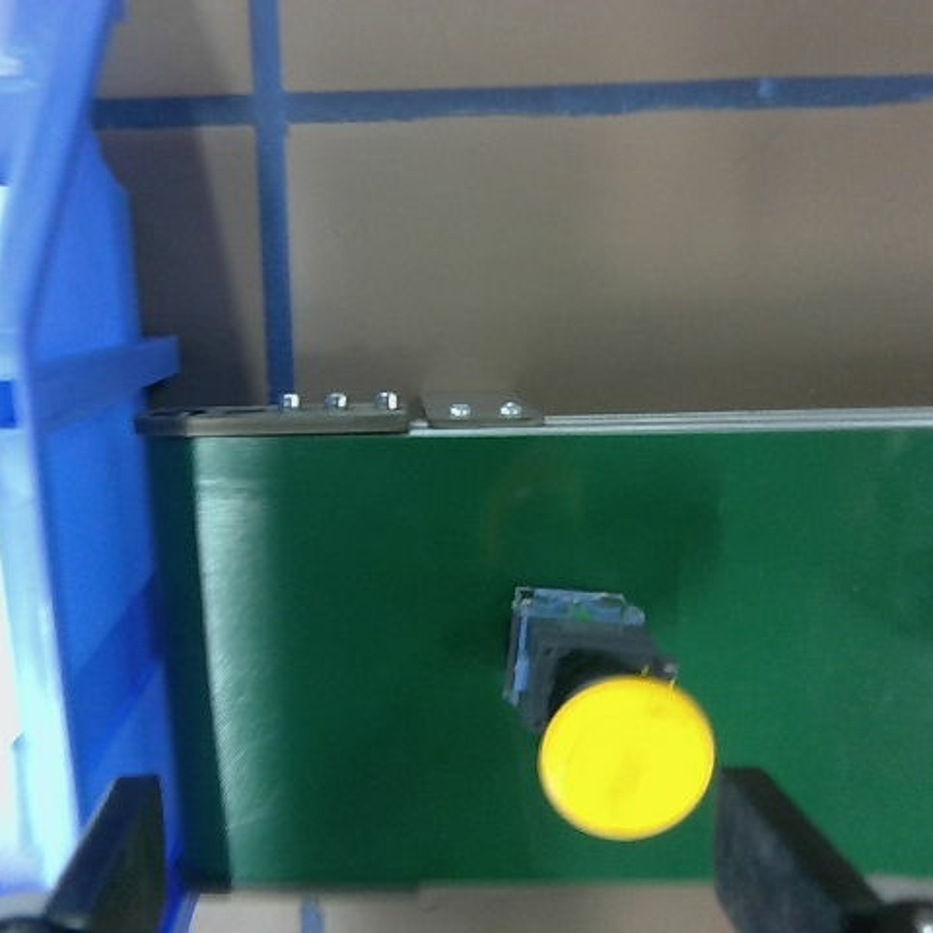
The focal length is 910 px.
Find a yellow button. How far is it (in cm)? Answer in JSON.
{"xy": [624, 762], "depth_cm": 21.7}
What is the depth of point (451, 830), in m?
0.31
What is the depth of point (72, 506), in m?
0.24
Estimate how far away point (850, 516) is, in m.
0.28
